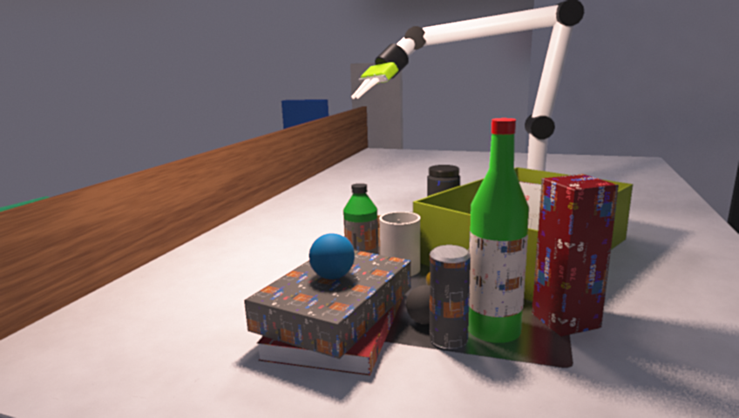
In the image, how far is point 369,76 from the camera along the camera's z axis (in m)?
1.300

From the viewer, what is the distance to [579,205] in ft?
2.096

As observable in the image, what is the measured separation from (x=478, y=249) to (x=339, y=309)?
20.0 cm

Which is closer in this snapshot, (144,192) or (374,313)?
(374,313)

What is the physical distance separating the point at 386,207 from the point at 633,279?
0.625 metres

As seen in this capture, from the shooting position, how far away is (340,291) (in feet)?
2.232

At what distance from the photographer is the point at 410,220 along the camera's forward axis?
930mm

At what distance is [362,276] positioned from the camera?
28.50 inches

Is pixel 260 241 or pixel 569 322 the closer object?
pixel 569 322

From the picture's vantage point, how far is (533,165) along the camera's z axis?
1.280 meters

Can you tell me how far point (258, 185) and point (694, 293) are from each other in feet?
3.358

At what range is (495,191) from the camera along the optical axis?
0.635 metres

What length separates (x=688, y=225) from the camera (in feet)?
3.646

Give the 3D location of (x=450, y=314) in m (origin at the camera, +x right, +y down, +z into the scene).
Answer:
(0.107, 0.139, 0.652)

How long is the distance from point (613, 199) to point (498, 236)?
0.162 m

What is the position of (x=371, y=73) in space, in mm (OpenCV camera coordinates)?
(6, -353, 1291)

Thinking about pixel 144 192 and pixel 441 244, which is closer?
pixel 441 244
